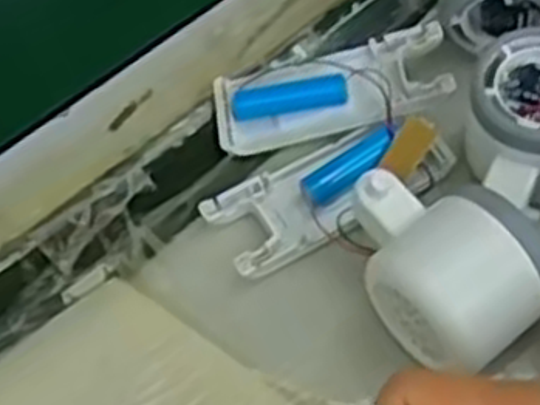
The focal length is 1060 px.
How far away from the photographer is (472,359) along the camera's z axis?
0.378 metres

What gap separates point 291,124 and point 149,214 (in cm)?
7.4

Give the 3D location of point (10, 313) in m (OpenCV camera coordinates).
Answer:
(-0.105, 0.045, 0.449)

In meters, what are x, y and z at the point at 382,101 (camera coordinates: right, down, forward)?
(0.049, -0.044, 0.459)

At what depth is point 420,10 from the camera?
50.7cm

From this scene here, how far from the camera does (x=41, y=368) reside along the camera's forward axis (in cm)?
42.3

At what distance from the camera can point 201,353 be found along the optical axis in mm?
419

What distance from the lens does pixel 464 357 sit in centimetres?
37.9

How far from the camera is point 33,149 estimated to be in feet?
1.588

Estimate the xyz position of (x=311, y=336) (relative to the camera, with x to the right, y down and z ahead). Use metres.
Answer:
(0.017, 0.054, 0.431)

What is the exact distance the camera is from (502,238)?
380 mm

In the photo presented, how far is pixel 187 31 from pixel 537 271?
224mm

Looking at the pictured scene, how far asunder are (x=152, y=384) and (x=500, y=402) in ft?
0.543

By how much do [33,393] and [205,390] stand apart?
66 millimetres

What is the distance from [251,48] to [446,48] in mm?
93

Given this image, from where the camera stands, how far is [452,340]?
378 millimetres

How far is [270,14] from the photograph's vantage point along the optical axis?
514 mm

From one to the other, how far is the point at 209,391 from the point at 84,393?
0.157 feet
